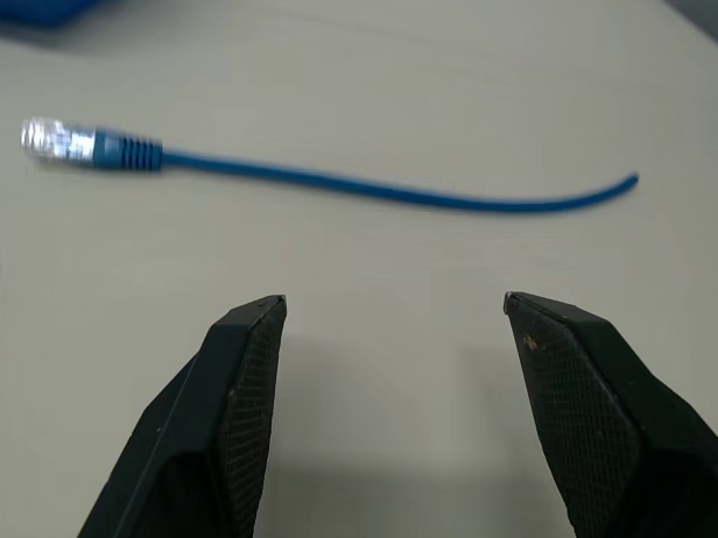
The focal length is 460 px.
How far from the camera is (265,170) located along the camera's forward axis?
0.166m

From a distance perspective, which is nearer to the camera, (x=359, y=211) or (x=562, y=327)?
(x=562, y=327)

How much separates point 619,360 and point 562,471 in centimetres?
2.3

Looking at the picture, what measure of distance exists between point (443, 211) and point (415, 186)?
0.015 meters

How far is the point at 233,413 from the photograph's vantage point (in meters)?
0.064

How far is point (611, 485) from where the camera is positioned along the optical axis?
64 millimetres

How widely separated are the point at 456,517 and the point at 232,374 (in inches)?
2.47

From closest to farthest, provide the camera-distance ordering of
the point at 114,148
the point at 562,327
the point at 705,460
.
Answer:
the point at 705,460 → the point at 562,327 → the point at 114,148

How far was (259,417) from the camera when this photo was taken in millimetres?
76

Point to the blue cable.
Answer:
(367,189)

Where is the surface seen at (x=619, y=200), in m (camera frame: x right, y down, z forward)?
(0.113, -0.030, 0.200)

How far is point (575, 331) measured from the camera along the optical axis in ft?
0.246

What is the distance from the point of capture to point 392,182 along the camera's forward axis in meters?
0.176

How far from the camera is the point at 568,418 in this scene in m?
0.075

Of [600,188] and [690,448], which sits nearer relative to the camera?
[690,448]

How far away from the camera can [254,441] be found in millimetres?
73

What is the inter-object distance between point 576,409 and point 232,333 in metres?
0.056

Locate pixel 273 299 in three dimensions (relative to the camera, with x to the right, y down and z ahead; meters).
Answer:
(-0.017, 0.006, 0.092)
